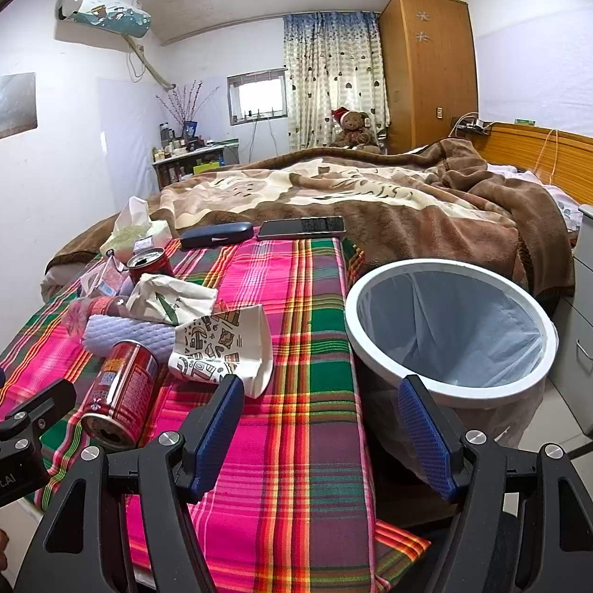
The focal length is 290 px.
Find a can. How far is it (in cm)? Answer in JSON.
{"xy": [117, 400], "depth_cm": 16.1}
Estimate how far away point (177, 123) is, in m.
2.127
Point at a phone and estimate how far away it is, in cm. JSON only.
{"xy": [308, 226], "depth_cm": 49.8}
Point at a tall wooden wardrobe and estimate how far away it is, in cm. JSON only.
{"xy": [431, 98], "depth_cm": 149.8}
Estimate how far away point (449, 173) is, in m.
0.983
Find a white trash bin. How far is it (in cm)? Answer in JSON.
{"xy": [454, 324], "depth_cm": 37.9}
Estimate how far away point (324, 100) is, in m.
2.103
